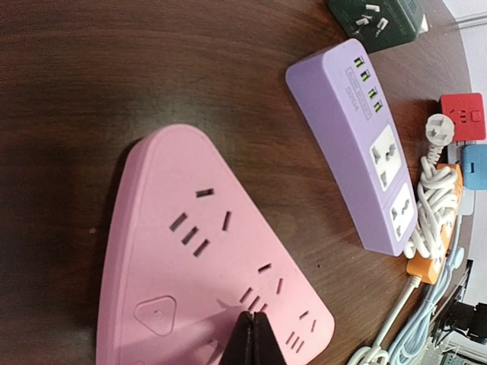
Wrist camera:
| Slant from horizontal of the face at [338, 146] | 90 deg |
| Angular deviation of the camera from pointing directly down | 30 deg |
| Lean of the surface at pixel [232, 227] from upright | 80 deg |
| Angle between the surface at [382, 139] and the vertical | 90 deg |
